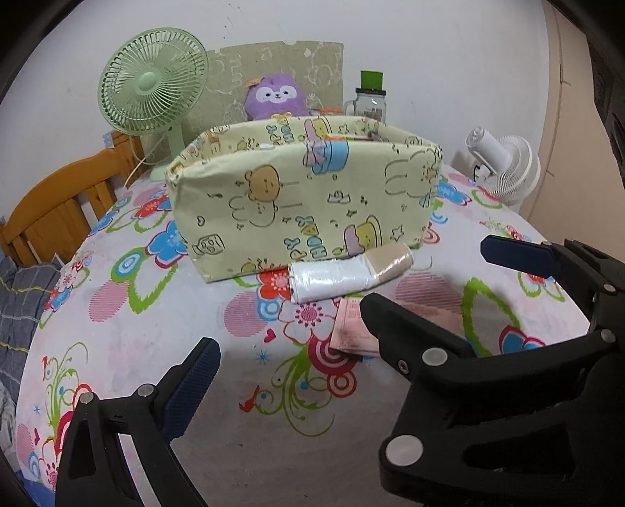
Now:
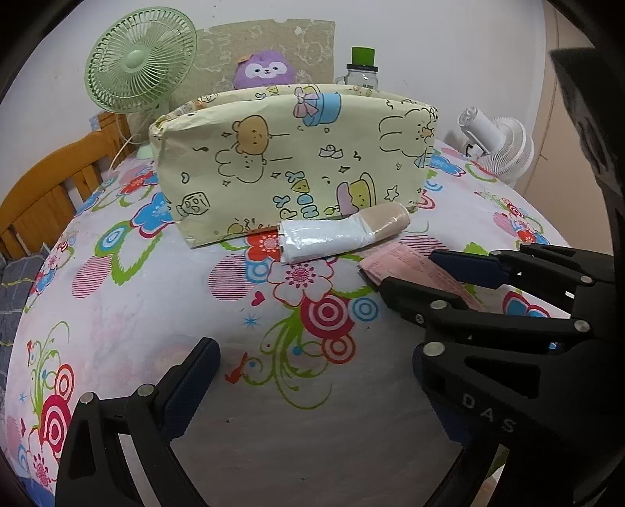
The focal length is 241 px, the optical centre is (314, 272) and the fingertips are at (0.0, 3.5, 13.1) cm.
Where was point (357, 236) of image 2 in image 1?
[362, 278]
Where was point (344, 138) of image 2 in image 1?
[352, 184]
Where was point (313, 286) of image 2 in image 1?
[320, 325]
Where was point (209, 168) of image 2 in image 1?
[223, 212]
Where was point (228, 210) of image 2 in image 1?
[241, 251]
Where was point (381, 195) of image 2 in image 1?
[386, 235]
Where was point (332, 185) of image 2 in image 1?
[340, 228]
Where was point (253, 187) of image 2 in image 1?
[265, 230]
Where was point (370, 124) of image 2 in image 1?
[377, 170]
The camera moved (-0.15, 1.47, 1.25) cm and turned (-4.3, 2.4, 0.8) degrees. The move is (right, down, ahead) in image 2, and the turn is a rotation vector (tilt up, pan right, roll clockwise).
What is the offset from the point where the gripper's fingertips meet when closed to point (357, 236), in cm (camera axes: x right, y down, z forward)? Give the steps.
Same point in image 1: (362, 278)
Lens distortion: small
Without the rotation = (362, 278) rotated by (4.3, -2.4, -0.8) degrees = (352, 259)
Shift in y = 259 − 236 = 23 px
Pixels from centre = 259 − 272 = -13 px
Depth = (focal length × move down − pixels from centre × move ahead) / shift = (241 × 1.47 − (-13) × 1.25) / 23 = (354.27 − (-16.25)) / 23 = 370.52 / 23 = 16.1 cm
Right of the camera = (x − centre x) × depth / focal length = (357 − 314) × 16.1 / 241 = 2.9 cm
Down from the camera = (y − centre y) × depth / focal length = (236 − 272) × 16.1 / 241 = -2.4 cm
From the fingertips = (right, down, depth) − fingertips = (2.9, -2.4, 16.1) − (0.0, 3.5, 13.1) = (2.9, -5.9, 3.0) cm
Is that point where the fingertips would close? no
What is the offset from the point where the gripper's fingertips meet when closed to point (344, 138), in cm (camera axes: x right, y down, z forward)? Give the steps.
Same point in image 1: (352, 184)
Lens distortion: too large to triangulate
Depth by eye ≈ 13.1 cm
Right of the camera ≈ 1.8 cm
Down from the camera ≈ -8.3 cm
From the fingertips = (right, down, depth) − fingertips = (1.8, -8.3, 13.1) − (0.0, 3.5, 13.1) = (1.8, -11.8, 0.0) cm
Is that point where the fingertips would close? no
